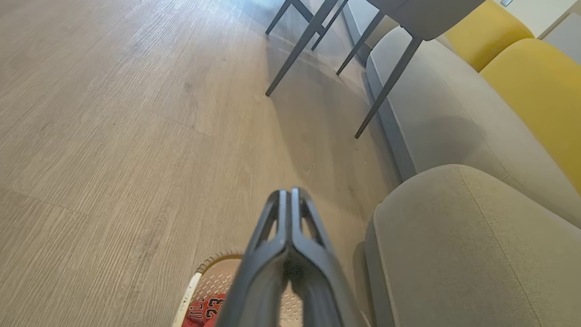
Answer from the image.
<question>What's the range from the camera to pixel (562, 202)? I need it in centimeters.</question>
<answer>88.8 cm</answer>
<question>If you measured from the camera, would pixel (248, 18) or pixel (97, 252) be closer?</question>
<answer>pixel (97, 252)</answer>
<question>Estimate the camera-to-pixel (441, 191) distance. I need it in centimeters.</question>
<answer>62.2 cm</answer>
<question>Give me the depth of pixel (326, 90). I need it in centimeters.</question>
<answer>134.4 cm</answer>
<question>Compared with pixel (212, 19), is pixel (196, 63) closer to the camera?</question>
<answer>yes</answer>
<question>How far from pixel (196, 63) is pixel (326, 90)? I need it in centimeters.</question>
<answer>55.9 cm</answer>
